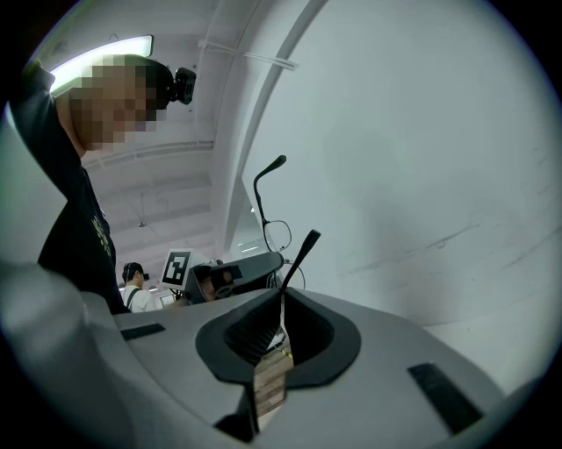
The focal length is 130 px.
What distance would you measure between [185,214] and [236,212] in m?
2.909

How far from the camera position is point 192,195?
3.262 m

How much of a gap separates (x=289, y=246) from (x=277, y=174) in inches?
18.26

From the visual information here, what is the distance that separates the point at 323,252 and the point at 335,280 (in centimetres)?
14.9

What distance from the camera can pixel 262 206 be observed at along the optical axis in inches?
40.78

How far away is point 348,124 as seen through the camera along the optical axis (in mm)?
374

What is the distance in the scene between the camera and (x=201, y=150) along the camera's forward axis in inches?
79.88

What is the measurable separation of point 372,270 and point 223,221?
2.546 metres

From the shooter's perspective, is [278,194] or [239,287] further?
[278,194]

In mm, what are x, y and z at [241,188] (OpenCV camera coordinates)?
(-496, -410, 1505)

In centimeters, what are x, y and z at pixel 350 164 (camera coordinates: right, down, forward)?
(23.9, -20.5, 41.4)

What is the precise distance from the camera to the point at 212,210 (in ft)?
12.638

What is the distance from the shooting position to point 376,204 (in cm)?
37.5

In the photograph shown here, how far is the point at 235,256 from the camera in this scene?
15.225 ft

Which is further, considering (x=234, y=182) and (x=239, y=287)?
(x=234, y=182)

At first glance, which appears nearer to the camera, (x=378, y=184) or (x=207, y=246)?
(x=378, y=184)

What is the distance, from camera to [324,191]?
0.538 meters

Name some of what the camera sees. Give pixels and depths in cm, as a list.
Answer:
- lens [277, 236]: 95.2 cm
